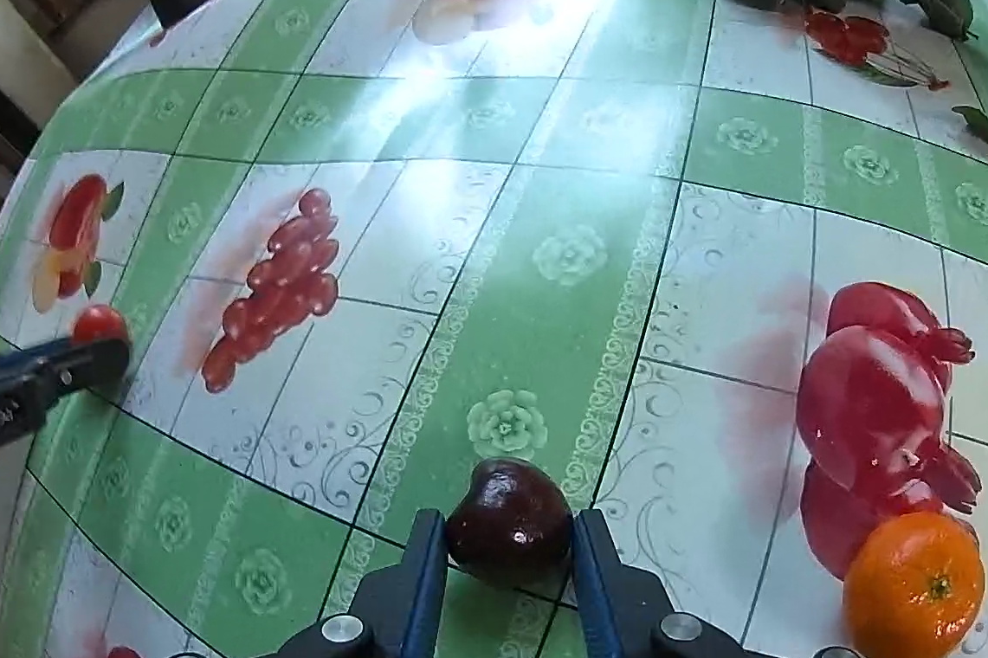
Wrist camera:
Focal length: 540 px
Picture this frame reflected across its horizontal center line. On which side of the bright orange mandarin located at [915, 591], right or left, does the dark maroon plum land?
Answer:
Left.
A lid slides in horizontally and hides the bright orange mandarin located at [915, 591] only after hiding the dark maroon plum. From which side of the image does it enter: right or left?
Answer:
Left.
